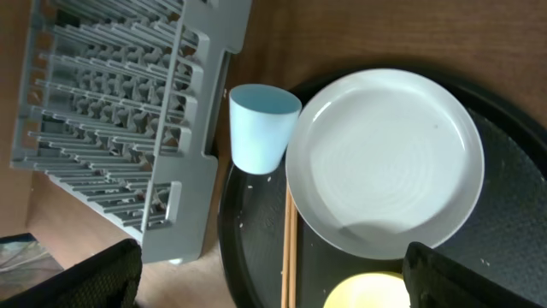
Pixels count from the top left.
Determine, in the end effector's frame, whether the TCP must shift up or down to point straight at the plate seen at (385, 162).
down
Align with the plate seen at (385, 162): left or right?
right
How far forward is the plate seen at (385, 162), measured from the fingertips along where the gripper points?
183 millimetres
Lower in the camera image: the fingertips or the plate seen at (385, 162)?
the fingertips
